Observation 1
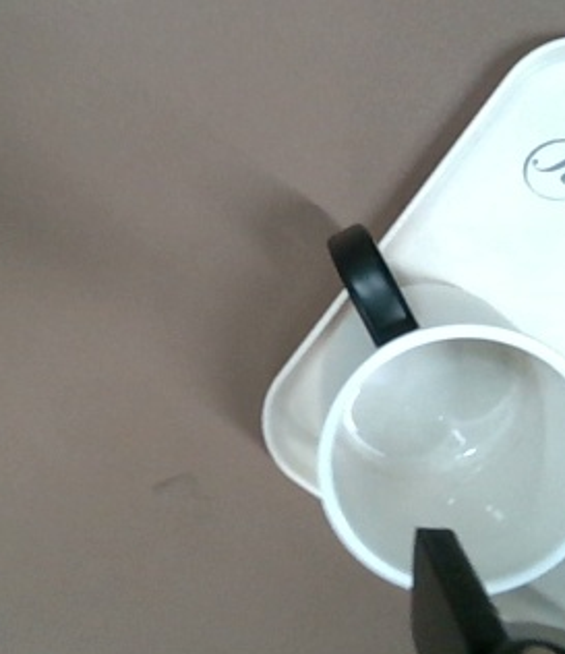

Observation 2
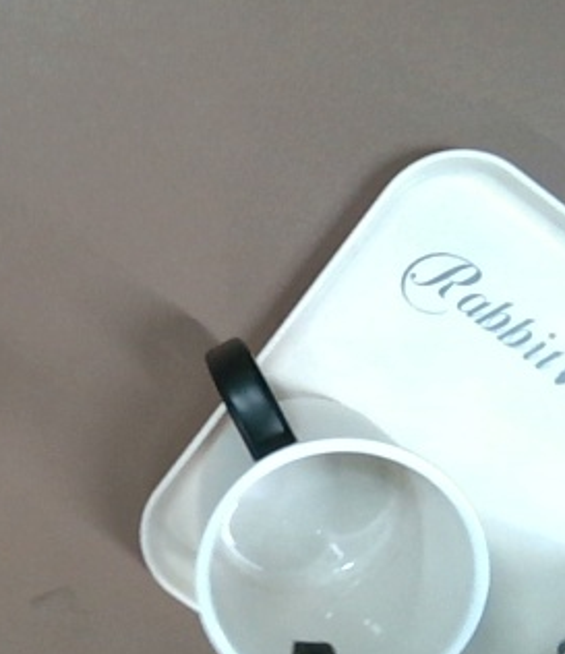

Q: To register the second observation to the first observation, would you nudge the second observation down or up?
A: Up.
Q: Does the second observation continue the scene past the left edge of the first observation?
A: No.
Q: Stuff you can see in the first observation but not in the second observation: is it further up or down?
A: Down.
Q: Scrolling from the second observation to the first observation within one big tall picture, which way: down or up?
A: Down.
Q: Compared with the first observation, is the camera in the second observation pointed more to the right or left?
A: Right.
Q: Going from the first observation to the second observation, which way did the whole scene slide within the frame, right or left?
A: Left.
